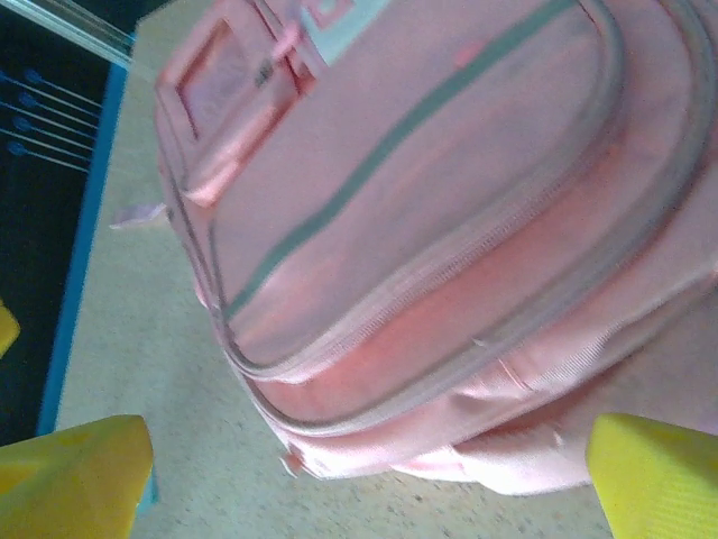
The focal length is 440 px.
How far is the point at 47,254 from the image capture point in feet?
2.178

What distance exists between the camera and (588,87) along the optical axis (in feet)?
0.488

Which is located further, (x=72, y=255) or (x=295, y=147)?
(x=72, y=255)

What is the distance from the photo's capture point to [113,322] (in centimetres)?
54.9

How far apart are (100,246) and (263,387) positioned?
496 millimetres

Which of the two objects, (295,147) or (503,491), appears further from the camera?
(295,147)

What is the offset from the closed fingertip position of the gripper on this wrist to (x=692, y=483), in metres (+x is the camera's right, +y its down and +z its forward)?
(0.048, -0.004, -0.028)

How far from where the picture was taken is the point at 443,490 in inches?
10.27

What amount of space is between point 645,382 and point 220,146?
0.267 metres

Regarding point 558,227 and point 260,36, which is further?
point 260,36

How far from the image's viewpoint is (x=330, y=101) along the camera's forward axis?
0.237m

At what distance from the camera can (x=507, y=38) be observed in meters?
0.175

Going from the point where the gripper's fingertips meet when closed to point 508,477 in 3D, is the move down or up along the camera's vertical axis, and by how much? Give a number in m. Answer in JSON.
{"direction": "down", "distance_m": 0.057}

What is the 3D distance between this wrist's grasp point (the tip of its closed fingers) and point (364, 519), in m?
0.235

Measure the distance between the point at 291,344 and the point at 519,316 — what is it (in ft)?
0.333

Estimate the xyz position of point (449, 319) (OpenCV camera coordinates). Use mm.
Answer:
(36, 18, 178)

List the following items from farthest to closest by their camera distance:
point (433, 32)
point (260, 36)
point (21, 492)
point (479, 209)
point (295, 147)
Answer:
point (260, 36) → point (295, 147) → point (433, 32) → point (479, 209) → point (21, 492)

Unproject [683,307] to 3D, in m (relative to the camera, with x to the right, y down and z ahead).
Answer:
(0.118, 0.012, 0.159)

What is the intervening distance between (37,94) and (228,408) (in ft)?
1.919

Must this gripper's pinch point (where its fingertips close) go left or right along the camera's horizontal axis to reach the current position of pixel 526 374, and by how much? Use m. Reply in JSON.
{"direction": "right", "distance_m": 0.063}

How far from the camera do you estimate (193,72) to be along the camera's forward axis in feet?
1.160

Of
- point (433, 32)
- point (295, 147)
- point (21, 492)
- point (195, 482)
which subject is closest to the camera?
point (21, 492)

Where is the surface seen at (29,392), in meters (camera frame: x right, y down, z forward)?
(-0.498, 0.178, 0.653)

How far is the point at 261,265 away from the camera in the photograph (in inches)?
9.06

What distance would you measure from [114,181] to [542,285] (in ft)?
2.071

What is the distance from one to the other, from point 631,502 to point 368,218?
0.444 ft

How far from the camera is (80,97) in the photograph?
68.8cm
